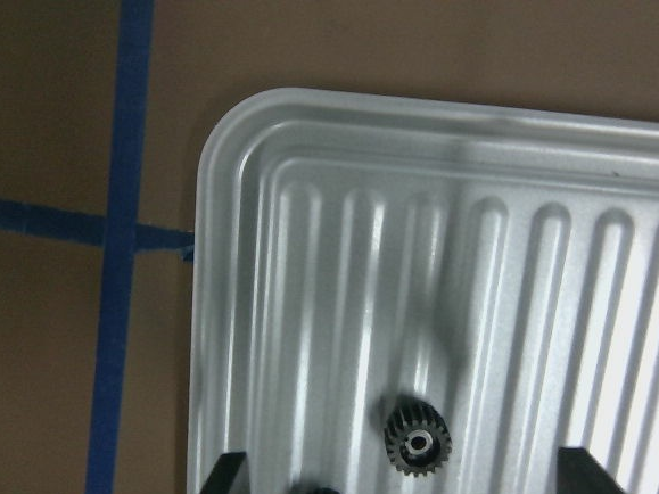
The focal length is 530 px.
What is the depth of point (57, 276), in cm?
17.1
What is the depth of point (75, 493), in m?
0.187
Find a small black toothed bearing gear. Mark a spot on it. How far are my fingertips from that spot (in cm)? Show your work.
Where the fingertips would meet: at (400, 467), depth ≈ 16.0 cm
Small black toothed bearing gear: at (418, 441), depth ≈ 17.5 cm
Ahead = object depth − fingertip depth = 17.5 − 16.0 = 1.5 cm
Right of the fingertips ≈ 0.7 cm
Down from the fingertips ≈ -0.3 cm
Total distance = √(ahead² + right² + down²) = √(1.5² + 0.7² + (-0.3)²) = 1.7 cm
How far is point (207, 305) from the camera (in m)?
0.169
